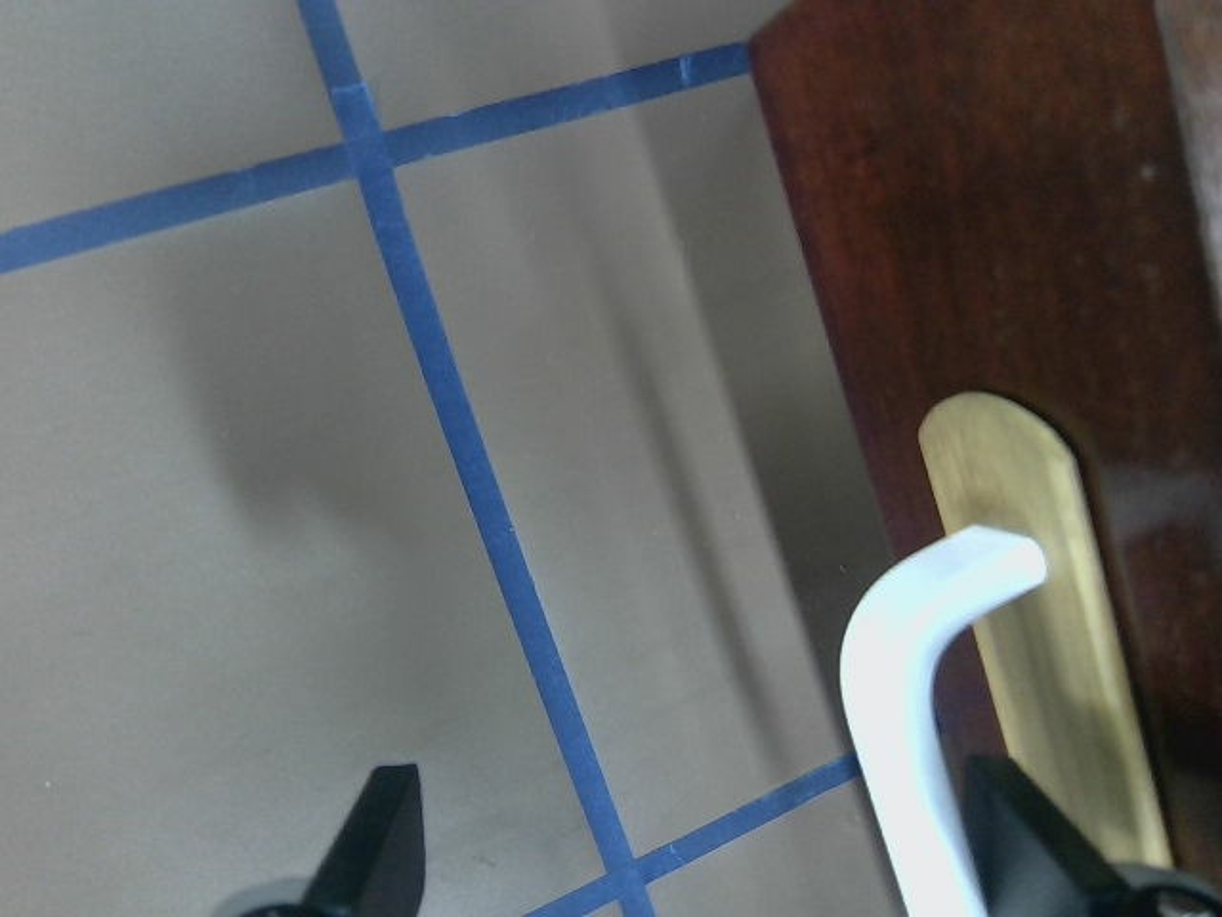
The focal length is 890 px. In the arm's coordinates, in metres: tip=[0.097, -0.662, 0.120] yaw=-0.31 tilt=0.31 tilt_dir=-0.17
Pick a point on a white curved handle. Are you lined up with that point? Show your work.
White curved handle: pixel (902, 629)
Going straight down, the gripper lands at: (543, 623)
Error right in the image ≈ 0.031 m
Error up in the image ≈ 0.030 m
Image right, in the arm's axes = (cos(yaw), sin(yaw)) = (cos(-0.31), sin(-0.31)) = (0.952, -0.305)
Image up, in the arm's axes = (-sin(yaw), cos(yaw)) = (0.305, 0.952)
Move = error right × image right + error up × image up = 0.031 × (0.952, -0.305) + 0.030 × (0.305, 0.952) = (0.039, 0.019) m
New position = tip + move = (0.097, -0.662) + (0.039, 0.019) = (0.136, -0.643) m
Distance to move = √(0.039² + 0.019²) = 0.043 m
Lined up (within 0.02 m)? 0.043 ≥ 0.02, so no
